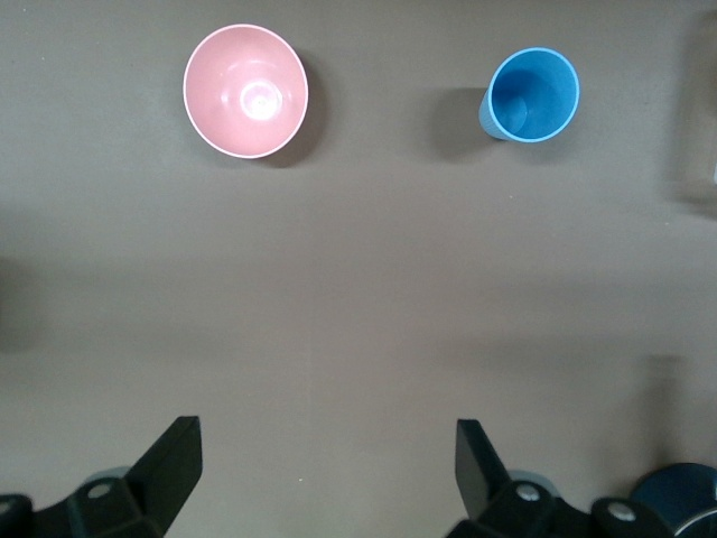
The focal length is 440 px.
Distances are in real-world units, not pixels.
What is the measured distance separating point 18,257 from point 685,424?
0.90m

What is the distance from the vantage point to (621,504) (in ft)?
0.32

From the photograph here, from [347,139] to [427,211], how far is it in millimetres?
128

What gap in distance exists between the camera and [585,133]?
1.636 feet

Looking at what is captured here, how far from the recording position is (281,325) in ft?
1.85

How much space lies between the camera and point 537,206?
1.697 ft

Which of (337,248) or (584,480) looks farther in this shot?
(584,480)

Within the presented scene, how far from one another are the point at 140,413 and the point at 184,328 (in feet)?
0.48

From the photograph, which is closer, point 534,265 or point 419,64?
point 419,64

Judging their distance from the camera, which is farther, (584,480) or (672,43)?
(584,480)

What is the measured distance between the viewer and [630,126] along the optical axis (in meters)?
0.49

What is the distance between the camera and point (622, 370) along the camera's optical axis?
54.8cm

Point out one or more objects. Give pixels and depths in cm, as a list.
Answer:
- blue cup (531, 94): 47.2 cm
- pink bowl (244, 92): 50.5 cm

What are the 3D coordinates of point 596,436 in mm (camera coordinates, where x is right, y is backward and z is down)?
(310, -566, 218)

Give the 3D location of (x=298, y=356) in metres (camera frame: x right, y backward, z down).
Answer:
(-0.083, -0.571, 0.114)

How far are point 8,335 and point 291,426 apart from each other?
0.41 m

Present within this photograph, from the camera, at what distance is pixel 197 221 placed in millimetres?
545

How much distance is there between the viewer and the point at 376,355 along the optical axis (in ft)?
1.85
